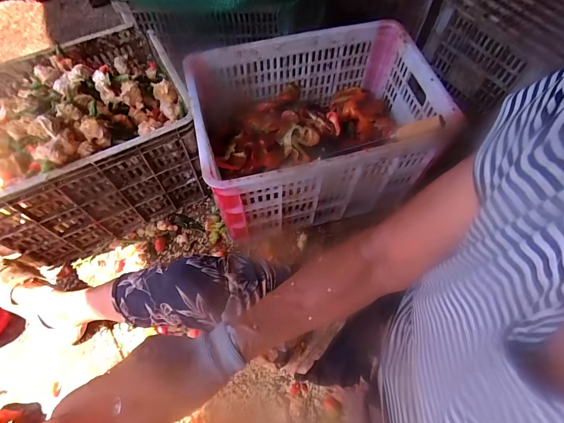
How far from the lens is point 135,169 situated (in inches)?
27.11

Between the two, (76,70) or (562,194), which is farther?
(76,70)

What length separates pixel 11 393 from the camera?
2.197 feet

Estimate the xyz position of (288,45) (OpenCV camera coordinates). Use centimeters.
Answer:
(1.5, -39.3, 76.8)

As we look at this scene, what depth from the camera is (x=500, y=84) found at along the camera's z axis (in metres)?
0.834

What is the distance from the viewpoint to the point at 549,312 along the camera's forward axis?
0.597 ft

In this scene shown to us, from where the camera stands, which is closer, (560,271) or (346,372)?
(560,271)

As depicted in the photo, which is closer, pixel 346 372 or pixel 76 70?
pixel 346 372

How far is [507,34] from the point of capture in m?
0.772

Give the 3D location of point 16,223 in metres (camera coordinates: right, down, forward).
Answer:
(-0.531, 0.023, 0.649)

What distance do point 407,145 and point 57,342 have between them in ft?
2.772

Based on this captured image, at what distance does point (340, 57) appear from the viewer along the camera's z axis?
837 millimetres

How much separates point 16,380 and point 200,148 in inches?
24.61

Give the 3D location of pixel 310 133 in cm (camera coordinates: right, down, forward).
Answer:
(6.8, -18.3, 76.7)

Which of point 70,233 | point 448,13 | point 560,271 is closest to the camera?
point 560,271

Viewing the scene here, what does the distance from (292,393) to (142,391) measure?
471 mm

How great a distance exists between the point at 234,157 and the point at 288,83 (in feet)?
0.862

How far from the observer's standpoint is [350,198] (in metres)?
0.777

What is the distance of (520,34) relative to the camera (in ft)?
2.497

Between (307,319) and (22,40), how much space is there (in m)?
1.482

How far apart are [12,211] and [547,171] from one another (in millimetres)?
803

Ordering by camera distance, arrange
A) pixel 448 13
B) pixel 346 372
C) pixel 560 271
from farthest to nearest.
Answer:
pixel 448 13 > pixel 346 372 > pixel 560 271

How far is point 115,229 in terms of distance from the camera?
2.677 feet
